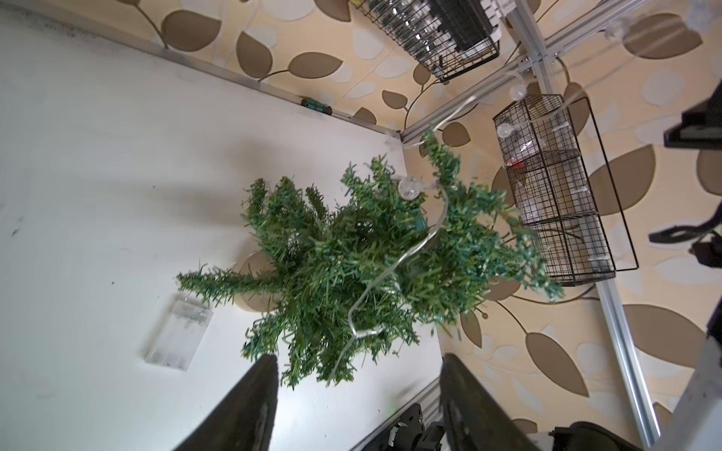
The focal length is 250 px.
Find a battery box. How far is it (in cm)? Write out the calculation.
Pixel: (178, 334)
Edge pixels: (162, 328), (198, 345)
Size in the image = √((198 - 162)² + (345 - 328)²) = 40 px
Physical size ≈ 5.4 cm
Distance from the camera = focal length × physical size / size in the image = 250 × 5.4 / 40 = 33.8 cm
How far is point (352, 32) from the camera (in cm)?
48.4
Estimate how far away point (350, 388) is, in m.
0.529
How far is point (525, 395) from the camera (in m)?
0.664
